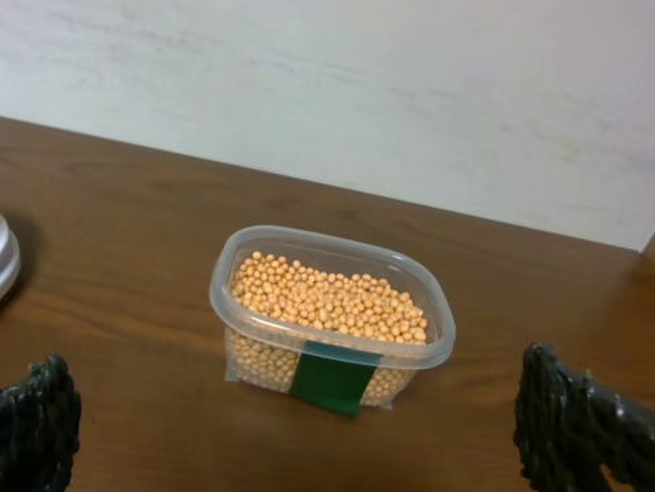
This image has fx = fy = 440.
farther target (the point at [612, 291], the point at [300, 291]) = The point at [612, 291].
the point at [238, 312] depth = 0.251 metres.
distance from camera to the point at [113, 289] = 0.344 metres.
